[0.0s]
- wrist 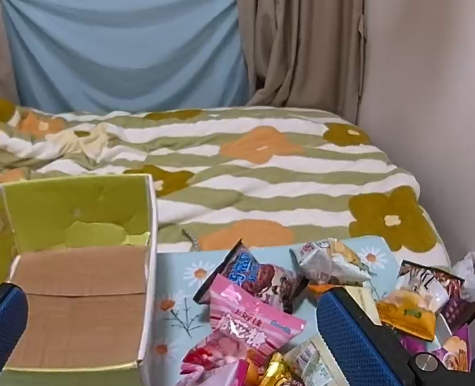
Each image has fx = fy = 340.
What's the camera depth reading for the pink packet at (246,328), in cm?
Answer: The depth of the pink packet at (246,328) is 34.8 centimetres.
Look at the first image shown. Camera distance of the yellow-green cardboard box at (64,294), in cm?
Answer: The distance from the camera to the yellow-green cardboard box at (64,294) is 42.9 centimetres.
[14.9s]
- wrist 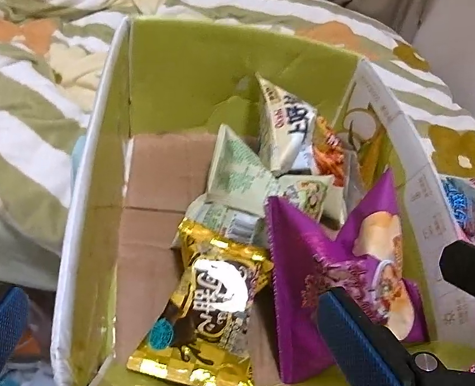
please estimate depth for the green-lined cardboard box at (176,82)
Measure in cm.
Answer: The distance between the camera and the green-lined cardboard box at (176,82) comes out to 31.6 centimetres.
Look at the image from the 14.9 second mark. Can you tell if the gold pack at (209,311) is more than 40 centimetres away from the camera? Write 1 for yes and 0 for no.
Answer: 0
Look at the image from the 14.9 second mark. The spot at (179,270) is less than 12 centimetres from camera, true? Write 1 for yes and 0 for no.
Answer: 0
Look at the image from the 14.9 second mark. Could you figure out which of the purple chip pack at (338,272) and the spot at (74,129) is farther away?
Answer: Comparing the purple chip pack at (338,272) with the spot at (74,129), the object at greater depth is the spot at (74,129).
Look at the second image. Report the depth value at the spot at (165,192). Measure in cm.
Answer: The distance from the camera to the spot at (165,192) is 30.9 centimetres.
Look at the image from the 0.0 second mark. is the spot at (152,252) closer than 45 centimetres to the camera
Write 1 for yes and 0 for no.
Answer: 1
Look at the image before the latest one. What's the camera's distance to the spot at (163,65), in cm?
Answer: The spot at (163,65) is at a depth of 158.1 centimetres.
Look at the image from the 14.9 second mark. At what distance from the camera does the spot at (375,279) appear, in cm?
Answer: The spot at (375,279) has a depth from the camera of 18.7 centimetres.
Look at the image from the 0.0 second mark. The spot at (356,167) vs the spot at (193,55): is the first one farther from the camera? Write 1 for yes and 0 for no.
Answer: 0
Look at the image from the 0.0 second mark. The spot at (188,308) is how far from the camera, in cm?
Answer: The depth of the spot at (188,308) is 44.8 centimetres.
